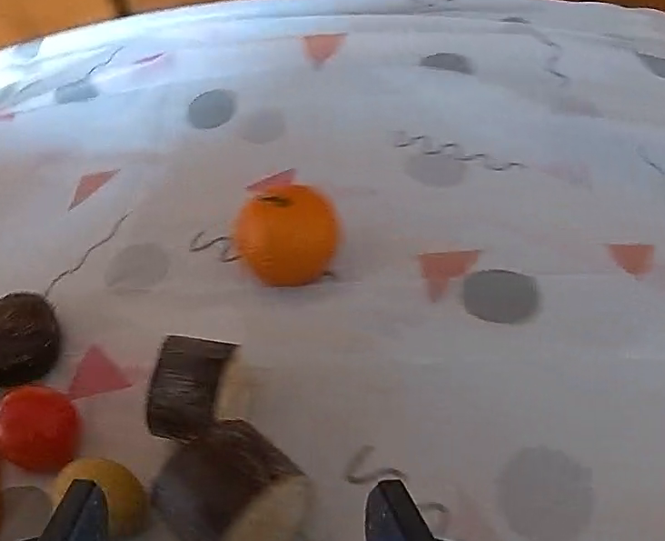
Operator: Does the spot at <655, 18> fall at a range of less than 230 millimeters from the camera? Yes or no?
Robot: no
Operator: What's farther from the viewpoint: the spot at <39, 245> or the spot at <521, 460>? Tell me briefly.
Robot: The farther one is the spot at <39, 245>.
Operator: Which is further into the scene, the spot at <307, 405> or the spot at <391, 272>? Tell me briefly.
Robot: I'd go with the spot at <391, 272>.
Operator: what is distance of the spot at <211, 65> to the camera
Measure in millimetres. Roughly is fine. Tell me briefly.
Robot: I'd estimate 313 millimeters.
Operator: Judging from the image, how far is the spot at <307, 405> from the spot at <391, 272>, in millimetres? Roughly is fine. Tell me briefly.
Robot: About 66 millimeters, straight-line.
